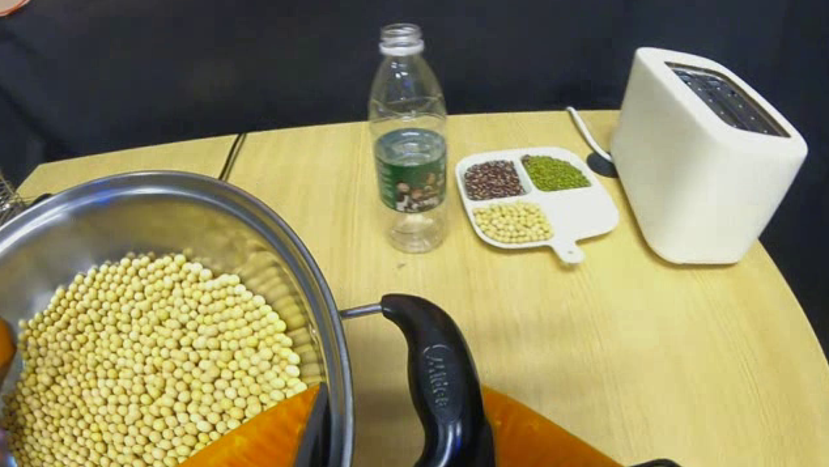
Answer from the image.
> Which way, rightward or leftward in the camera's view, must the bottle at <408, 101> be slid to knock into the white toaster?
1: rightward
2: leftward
1
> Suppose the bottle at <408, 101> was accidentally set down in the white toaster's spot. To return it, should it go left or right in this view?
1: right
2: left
2
